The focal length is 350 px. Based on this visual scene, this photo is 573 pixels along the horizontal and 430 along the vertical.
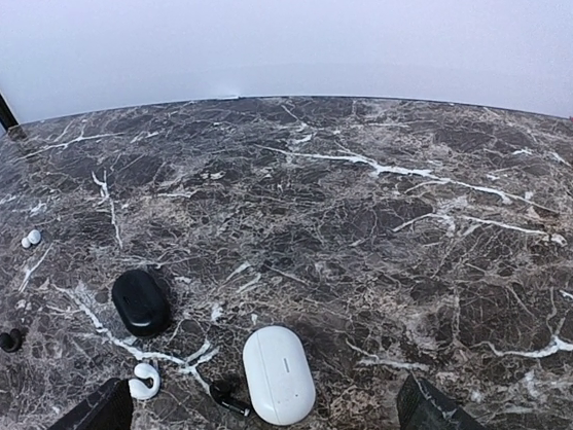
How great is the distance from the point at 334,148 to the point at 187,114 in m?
0.232

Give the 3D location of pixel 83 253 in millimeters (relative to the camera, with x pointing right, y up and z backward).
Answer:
(-209, -39, -322)

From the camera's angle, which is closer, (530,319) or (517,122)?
(530,319)

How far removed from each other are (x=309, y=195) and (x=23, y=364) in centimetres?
31.6

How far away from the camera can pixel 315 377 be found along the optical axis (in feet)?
0.707

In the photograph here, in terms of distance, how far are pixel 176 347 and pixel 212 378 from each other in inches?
1.54

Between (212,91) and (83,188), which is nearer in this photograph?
(83,188)

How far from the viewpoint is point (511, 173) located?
1.033 feet

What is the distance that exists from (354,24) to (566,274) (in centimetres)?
36.7

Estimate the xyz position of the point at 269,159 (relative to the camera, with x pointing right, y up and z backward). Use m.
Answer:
(-0.019, 0.059, -0.378)

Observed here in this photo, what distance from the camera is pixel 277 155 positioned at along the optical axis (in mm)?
381

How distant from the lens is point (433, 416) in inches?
2.90

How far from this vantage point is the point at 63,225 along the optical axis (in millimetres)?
359

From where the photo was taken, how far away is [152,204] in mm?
358

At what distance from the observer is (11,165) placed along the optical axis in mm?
505

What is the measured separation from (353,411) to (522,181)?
276 mm

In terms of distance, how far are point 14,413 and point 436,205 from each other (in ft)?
1.378

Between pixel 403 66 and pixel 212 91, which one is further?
pixel 212 91

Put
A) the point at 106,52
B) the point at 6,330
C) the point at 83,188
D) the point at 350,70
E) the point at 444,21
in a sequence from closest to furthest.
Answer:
the point at 6,330 → the point at 444,21 → the point at 83,188 → the point at 350,70 → the point at 106,52

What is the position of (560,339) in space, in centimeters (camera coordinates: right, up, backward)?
(20.4, -9.0, -19.6)

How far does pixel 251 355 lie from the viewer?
211 millimetres

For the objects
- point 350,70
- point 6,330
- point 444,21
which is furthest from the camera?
point 350,70

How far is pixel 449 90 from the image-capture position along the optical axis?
0.430m
